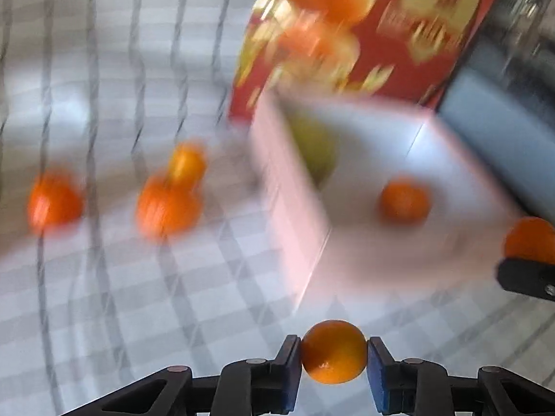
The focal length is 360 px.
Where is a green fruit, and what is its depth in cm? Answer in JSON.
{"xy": [314, 140], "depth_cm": 28.1}
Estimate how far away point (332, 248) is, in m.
0.199
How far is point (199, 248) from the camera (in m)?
0.241
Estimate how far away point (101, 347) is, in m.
0.172
